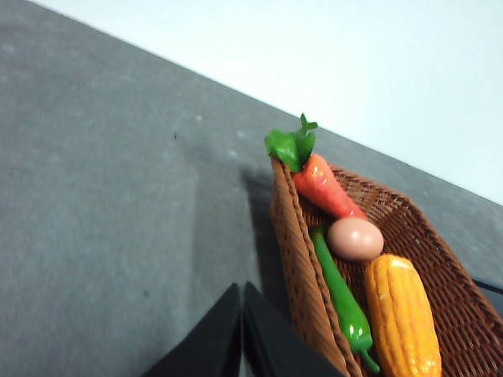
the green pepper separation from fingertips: 184 millimetres
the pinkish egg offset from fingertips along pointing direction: 227 millimetres
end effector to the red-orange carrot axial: 267 millimetres
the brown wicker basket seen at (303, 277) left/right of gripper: Right
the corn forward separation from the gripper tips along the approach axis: 123 millimetres
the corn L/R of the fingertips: Right
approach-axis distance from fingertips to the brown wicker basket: 117 millimetres
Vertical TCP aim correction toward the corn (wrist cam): Down
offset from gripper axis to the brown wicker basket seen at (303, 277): 40 millimetres to the right, then 67 millimetres down
